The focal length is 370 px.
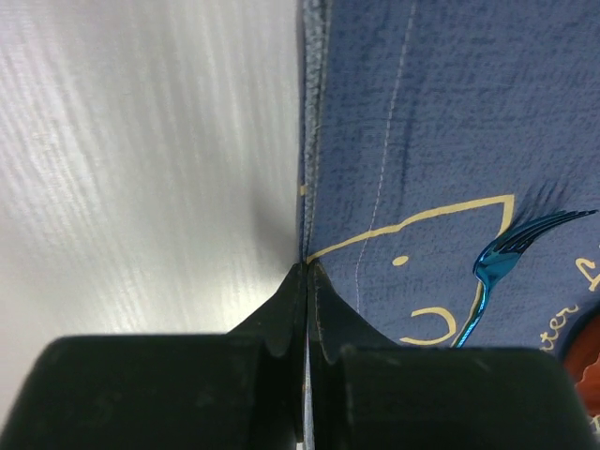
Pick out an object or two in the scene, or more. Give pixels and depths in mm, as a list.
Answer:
- placemat (450,122): 114 mm
- fork (497,267): 170 mm

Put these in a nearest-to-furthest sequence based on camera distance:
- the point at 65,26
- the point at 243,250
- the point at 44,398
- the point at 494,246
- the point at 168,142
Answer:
1. the point at 44,398
2. the point at 65,26
3. the point at 168,142
4. the point at 243,250
5. the point at 494,246

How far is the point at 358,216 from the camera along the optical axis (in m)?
0.132

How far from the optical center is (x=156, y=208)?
11.6 cm

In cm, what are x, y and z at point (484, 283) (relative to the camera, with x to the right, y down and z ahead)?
(8.6, 2.8, 17.5)

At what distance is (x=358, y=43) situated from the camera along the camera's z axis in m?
0.095

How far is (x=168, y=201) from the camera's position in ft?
0.378

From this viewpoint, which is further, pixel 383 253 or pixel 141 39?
pixel 383 253

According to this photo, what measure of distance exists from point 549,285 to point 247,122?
179 mm

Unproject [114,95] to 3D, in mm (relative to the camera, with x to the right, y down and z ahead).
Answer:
(-49, -34, 94)

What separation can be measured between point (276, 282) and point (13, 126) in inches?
3.81

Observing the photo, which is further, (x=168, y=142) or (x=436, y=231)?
(x=436, y=231)

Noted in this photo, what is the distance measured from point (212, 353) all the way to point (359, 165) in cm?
9.4

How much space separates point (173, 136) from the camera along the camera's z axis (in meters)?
0.103

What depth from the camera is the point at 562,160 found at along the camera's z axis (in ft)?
0.441

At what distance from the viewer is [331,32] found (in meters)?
0.093

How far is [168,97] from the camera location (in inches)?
3.81

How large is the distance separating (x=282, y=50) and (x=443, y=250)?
103mm
